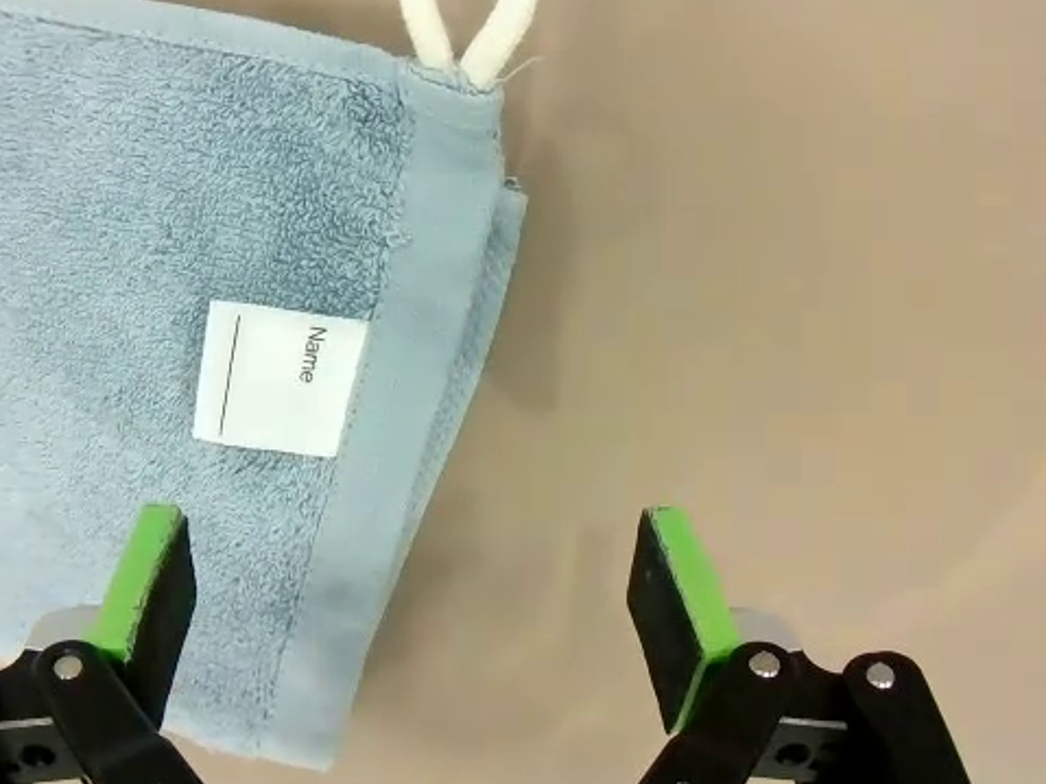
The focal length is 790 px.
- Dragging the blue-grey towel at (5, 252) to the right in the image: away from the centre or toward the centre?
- Toward the centre.
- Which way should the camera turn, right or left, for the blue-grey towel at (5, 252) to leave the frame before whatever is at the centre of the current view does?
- Right.
